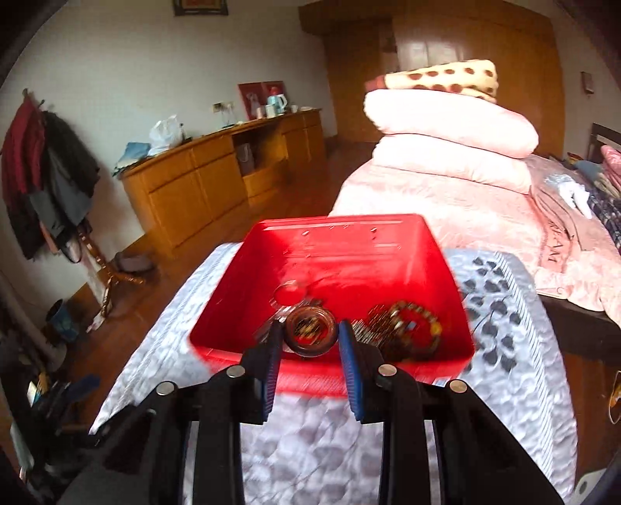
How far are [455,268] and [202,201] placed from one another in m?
1.621

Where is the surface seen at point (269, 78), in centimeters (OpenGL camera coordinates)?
(-49.4, 223.2, -219.8)

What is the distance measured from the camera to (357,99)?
3.145 m

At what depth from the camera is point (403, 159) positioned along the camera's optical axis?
77.3 cm

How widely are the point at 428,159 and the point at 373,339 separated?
2.458 feet

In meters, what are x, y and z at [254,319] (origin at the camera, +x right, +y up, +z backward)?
(-0.073, -0.071, -0.297)

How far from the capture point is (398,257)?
0.353 meters

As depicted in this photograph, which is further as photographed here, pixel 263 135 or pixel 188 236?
pixel 263 135

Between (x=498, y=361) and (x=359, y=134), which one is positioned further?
(x=359, y=134)

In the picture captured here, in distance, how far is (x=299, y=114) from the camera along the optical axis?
216.1 centimetres

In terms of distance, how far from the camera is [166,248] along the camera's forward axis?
1.457 meters

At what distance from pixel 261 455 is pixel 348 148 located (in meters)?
3.725

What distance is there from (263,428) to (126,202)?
1.926 meters

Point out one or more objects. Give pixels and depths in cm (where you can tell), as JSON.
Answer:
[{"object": "pink bedspread", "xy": [429, 216]}, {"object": "tin", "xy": [330, 264], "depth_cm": 36.0}, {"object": "spotted blanket", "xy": [446, 77]}, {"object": "dark ring-shaped bangle", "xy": [310, 329]}]

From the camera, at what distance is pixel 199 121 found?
5.607 ft

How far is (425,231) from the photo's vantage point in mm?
296

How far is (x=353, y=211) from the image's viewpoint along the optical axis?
2.486 feet

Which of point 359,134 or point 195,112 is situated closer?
point 195,112
